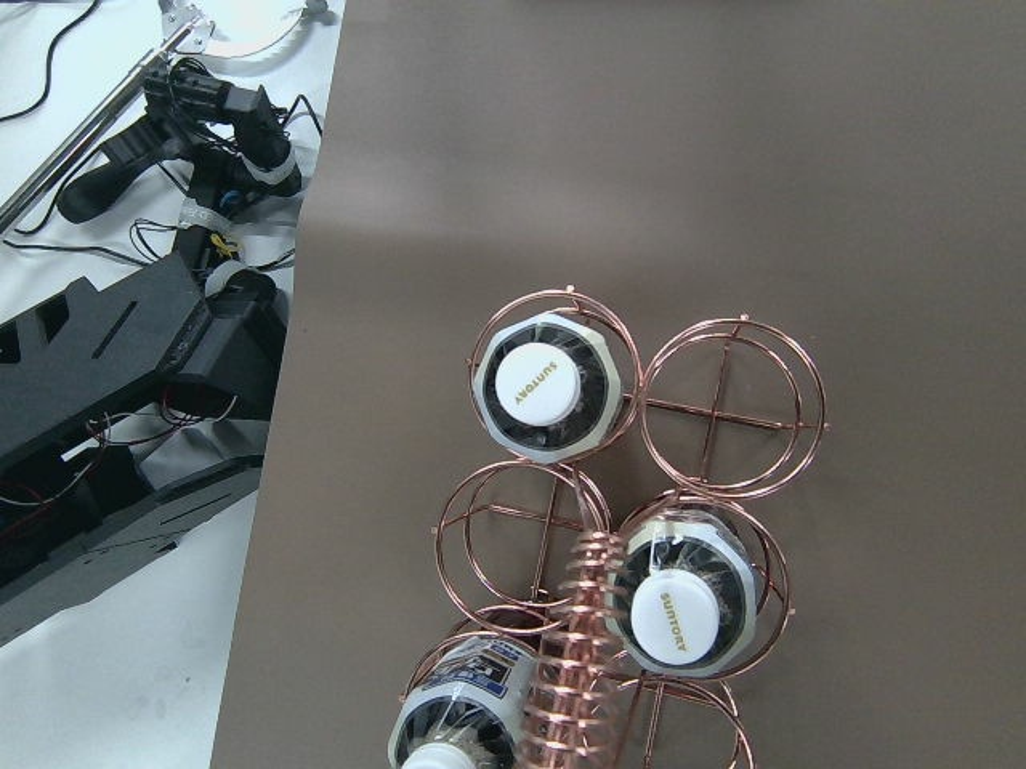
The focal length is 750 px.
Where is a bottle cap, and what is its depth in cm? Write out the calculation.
Pixel: (536, 377)
Endpoints: (496, 384), (579, 384)
Span in the image = 579 - 496 = 83 px
Physical span ≈ 3.0 cm
Distance = focal length × physical span / span in the image = 750 × 3.0 / 83 = 27.1 cm
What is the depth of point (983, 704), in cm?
42.7
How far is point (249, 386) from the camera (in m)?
0.531
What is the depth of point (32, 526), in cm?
55.2
